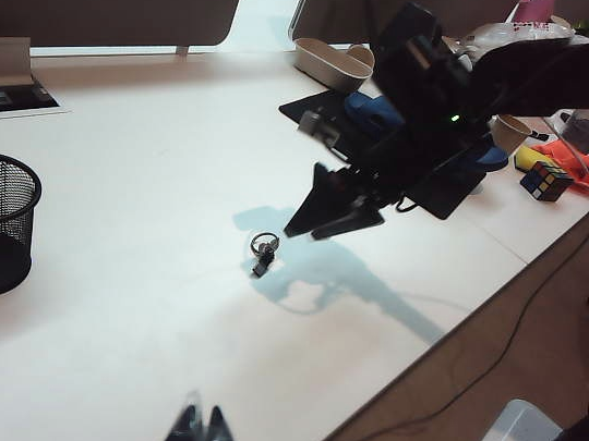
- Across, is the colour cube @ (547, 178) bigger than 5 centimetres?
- Yes
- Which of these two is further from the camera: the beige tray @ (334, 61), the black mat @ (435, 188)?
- The beige tray
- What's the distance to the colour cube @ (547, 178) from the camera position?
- Approximately 100.1 centimetres
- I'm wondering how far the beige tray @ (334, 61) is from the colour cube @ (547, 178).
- Approximately 51.7 centimetres
